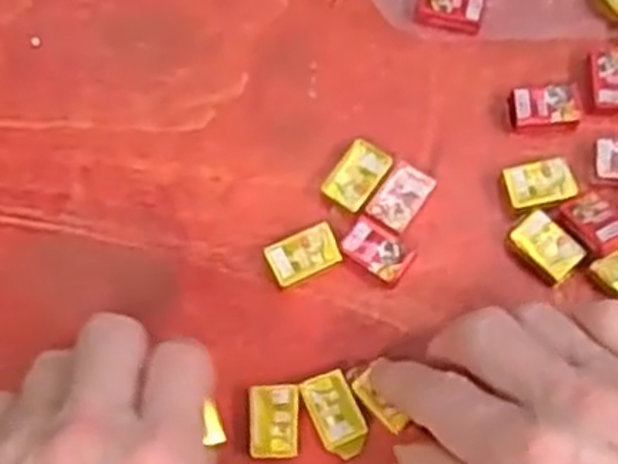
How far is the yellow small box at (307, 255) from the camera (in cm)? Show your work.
Opposite edges: (270, 269), (336, 238)
True span ≈ 2.7 cm
Span in the image = √((336 − 270)² + (269 − 238)²) = 73 px
Focal length ≈ 940 px
Depth = focal length × true span ÷ span in the image = 940 × 2.7 ÷ 73 = 34.8 cm
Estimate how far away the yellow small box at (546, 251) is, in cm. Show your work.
Opposite edges: (518, 221), (572, 272)
True span ≈ 2.8 cm
Span in the image = √((572 − 518)² + (272 − 221)²) = 74 px
Depth = focal length × true span ÷ span in the image = 940 × 2.8 ÷ 74 = 35.6 cm
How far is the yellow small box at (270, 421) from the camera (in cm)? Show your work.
Opposite edges: (273, 384), (273, 459)
True span ≈ 2.7 cm
Span in the image = 459 − 384 = 75 px
Depth = focal length × true span ÷ span in the image = 940 × 2.7 ÷ 75 = 33.8 cm
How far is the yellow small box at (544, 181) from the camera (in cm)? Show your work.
Opposite edges: (505, 192), (574, 175)
True span ≈ 2.7 cm
Span in the image = √((574 − 505)² + (192 − 175)²) = 71 px
Depth = focal length × true span ÷ span in the image = 940 × 2.7 ÷ 71 = 35.7 cm
